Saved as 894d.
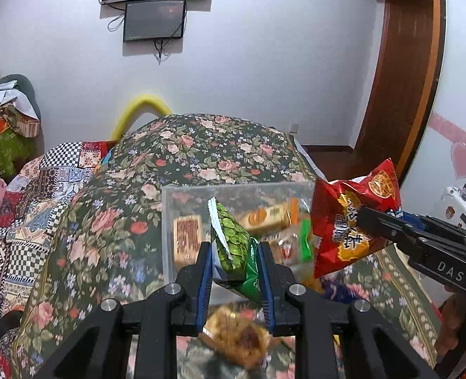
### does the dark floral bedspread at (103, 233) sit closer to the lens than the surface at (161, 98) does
yep

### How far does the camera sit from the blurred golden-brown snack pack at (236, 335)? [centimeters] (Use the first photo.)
The camera is 18.4cm from the blurred golden-brown snack pack at (236, 335).

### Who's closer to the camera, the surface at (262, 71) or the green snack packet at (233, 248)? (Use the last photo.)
That's the green snack packet at (233, 248).

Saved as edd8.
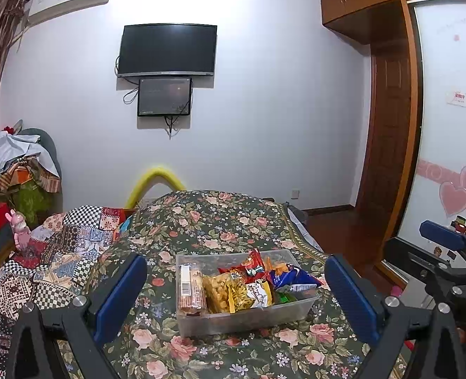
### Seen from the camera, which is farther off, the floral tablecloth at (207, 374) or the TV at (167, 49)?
The TV, by depth.

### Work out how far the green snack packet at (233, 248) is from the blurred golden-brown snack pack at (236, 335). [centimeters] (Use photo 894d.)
I get 14.2cm.

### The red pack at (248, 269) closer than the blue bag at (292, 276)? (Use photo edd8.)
nope

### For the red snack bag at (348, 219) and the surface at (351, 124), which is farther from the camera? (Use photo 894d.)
The surface at (351, 124), by depth.

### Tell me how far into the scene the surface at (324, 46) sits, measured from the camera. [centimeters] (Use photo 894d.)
The camera is 143.1cm from the surface at (324, 46).

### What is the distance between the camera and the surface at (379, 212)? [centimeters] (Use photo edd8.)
Around 183.6cm.

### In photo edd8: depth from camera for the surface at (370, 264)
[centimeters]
It's about 135.6cm away.

